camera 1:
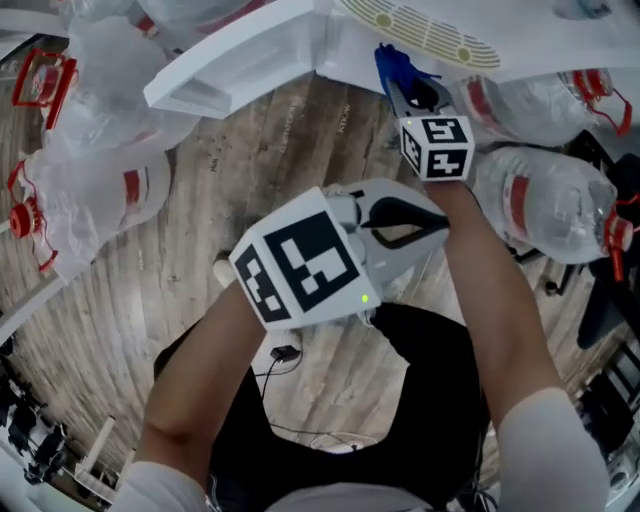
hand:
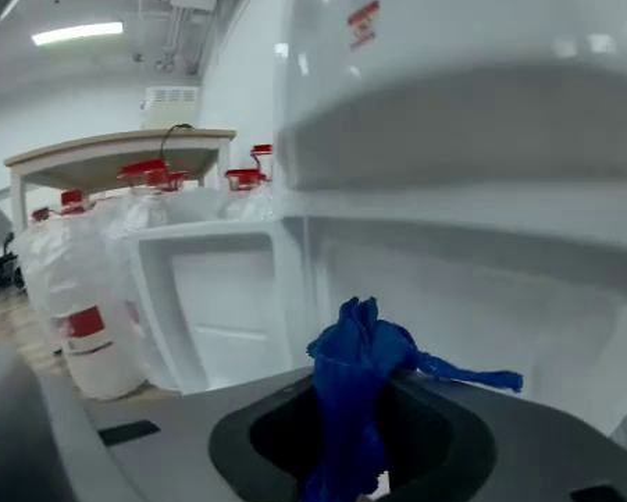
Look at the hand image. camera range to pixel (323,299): 9.8 inches
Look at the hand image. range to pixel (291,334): 10.9 inches
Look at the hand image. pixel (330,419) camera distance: 3.0 inches
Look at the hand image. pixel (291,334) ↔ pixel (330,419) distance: 8.2 inches
